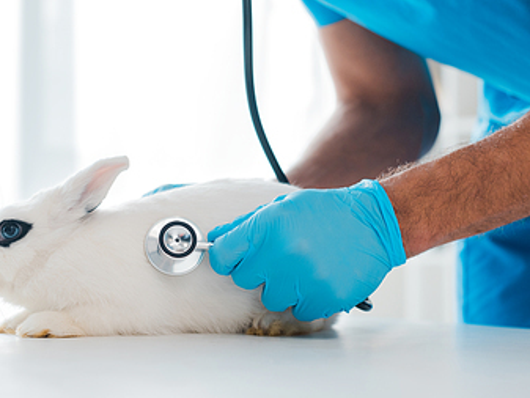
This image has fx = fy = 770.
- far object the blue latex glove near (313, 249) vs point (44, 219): Point (44, 219).
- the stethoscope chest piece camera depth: 56.0 cm.
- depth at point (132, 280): 58.7 cm.
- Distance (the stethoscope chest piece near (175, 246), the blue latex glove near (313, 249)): 10.0 cm.
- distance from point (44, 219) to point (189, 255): 14.4 cm.
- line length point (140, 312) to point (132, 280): 2.4 cm.
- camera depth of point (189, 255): 56.2 cm.
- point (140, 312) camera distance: 58.3 cm.
